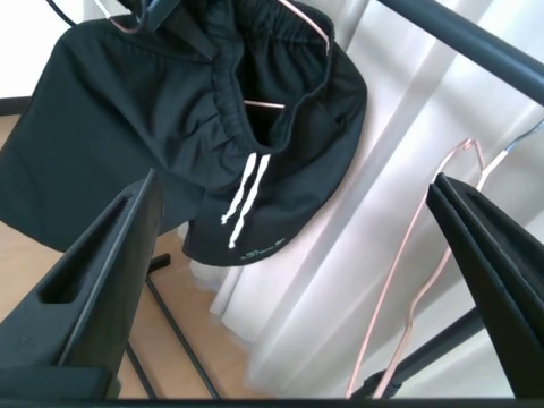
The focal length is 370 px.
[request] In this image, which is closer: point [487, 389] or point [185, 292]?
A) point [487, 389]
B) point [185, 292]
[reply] A
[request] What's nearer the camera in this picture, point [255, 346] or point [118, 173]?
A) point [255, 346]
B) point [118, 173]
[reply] B
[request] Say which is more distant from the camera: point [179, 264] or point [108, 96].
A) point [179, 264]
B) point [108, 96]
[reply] A
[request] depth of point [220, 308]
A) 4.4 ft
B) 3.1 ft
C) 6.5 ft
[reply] A
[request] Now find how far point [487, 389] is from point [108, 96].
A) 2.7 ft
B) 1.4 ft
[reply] A
